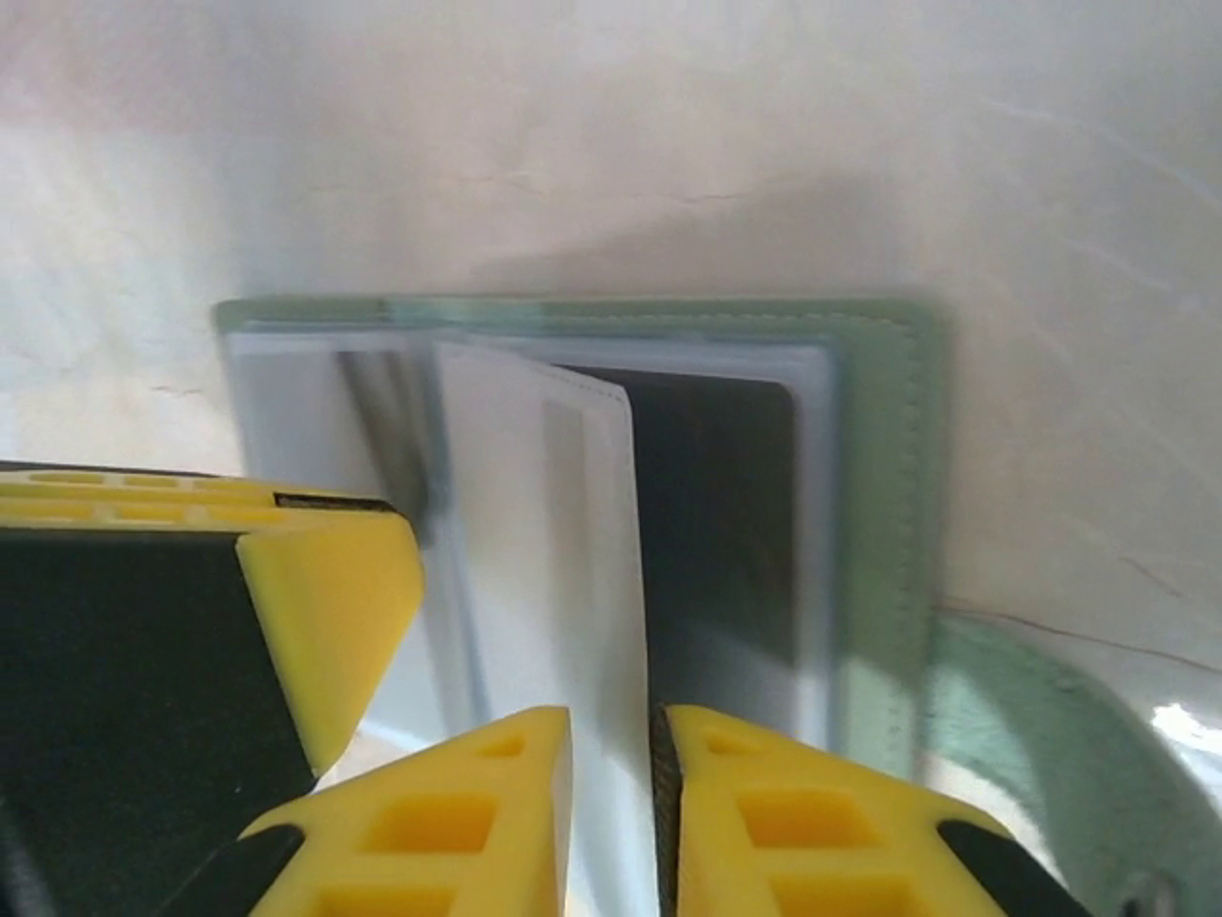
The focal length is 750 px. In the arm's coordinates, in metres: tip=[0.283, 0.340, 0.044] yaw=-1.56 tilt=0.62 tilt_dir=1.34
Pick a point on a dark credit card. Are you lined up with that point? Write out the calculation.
Dark credit card: at (711, 516)
Going straight down, the gripper lands at: (716, 645)
Offset right in the image ≈ -0.002 m
Offset up in the image ≈ 0.021 m
Image right, in the arm's axes = (cos(yaw), sin(yaw)) = (cos(-1.56), sin(-1.56)) = (0.011, -1.000)
Image up, in the arm's axes = (-sin(yaw), cos(yaw)) = (1.000, 0.011)
Move = offset right · image right + offset up · image up = -0.002 · (0.011, -1.000) + 0.021 · (1.000, 0.011) = (0.021, 0.002) m
New position = tip + move = (0.283, 0.340) + (0.021, 0.002) = (0.304, 0.342) m
Length of the move = √(0.021² + 0.002²) = 0.021 m
Lined up (within 0.02 m)? 0.021 ≥ 0.02, so no
